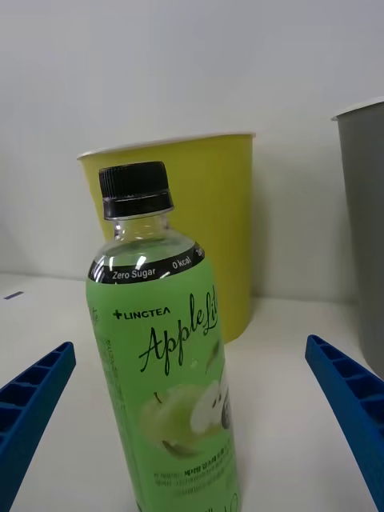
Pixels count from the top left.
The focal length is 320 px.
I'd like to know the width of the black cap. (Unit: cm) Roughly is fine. 3 cm
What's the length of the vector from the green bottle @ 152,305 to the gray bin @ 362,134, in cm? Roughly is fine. 20 cm
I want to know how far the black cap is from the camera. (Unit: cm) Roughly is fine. 13 cm
